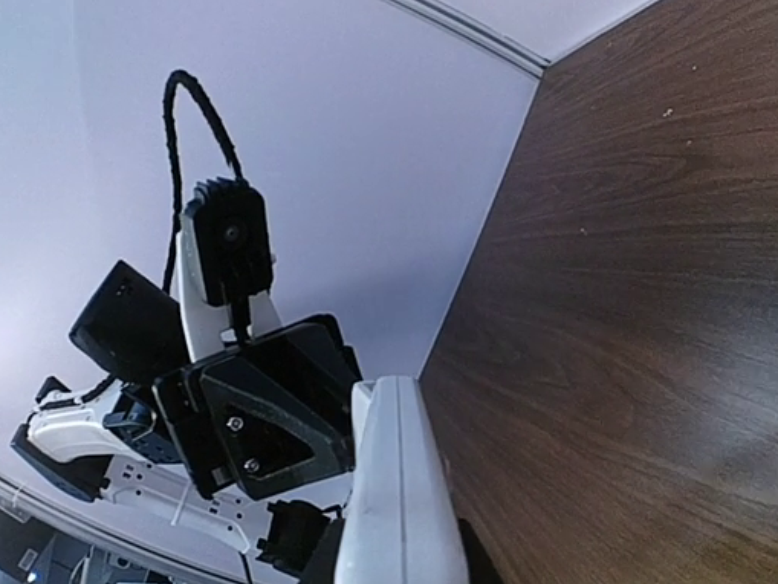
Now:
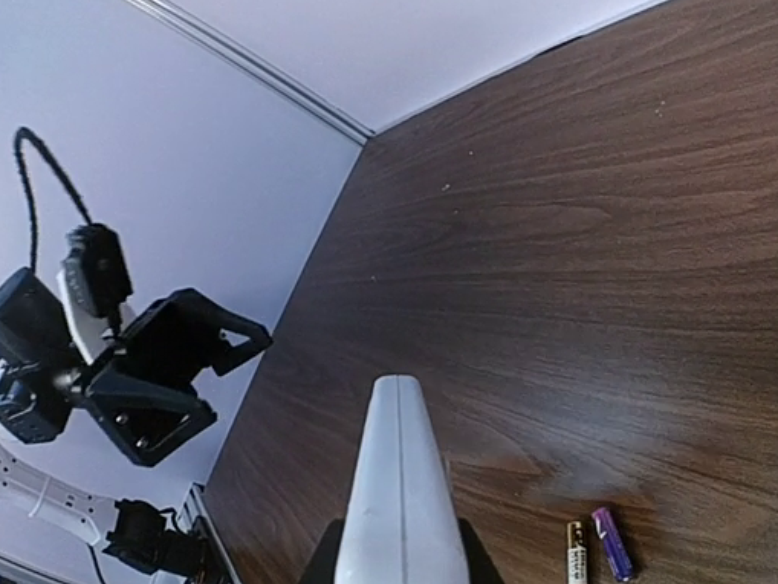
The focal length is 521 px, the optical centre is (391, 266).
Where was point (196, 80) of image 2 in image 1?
[341, 18]
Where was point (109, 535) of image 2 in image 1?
[260, 543]
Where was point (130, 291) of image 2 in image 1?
[264, 274]
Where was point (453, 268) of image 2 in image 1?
[699, 216]
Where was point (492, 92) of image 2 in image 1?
out of view
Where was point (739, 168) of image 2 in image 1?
out of view
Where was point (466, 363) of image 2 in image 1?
[737, 350]
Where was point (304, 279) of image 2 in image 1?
[489, 233]
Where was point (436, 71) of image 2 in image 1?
out of view
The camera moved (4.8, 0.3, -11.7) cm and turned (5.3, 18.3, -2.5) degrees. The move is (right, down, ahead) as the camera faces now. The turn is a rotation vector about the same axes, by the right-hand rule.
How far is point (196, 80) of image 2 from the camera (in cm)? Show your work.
Match in image 1: (341, 18)
Lens distortion: too large to triangulate
Depth ≈ 85.4 cm
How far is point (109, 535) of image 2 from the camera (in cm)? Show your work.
Match in image 1: (260, 543)
Lens distortion: too large to triangulate
Depth ≈ 52.4 cm
